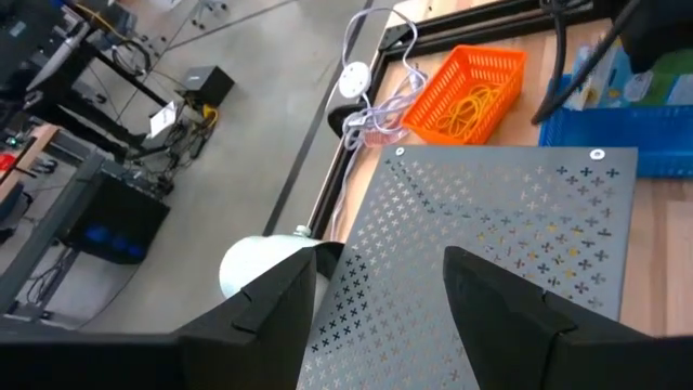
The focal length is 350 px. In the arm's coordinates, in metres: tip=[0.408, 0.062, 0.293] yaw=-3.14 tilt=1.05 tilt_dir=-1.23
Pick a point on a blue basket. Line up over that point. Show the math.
Blue basket: at (653, 129)
Where the gripper would land: (496, 355)
Offset right in the picture ≈ 0.188 m
Offset up in the picture ≈ 0.227 m
Picture right, in the arm's axes = (cos(yaw), sin(yaw)) = (cos(-3.14), sin(-3.14)) = (-1.000, -0.002)
Picture up, in the arm's axes = (-sin(yaw), cos(yaw)) = (0.002, -1.000)
Move = offset right × picture right + offset up × picture up = 0.188 × (-1.000, -0.002) + 0.227 × (0.002, -1.000) = (-0.188, -0.227) m
Target = tip + move = (0.408, 0.062) + (-0.188, -0.227) = (0.220, -0.165) m
Length of the move = √((-0.188)² + (-0.227)²) = 0.295 m
Lined up before the move (within 0.02 m)? 0.295 ≥ 0.02, so no
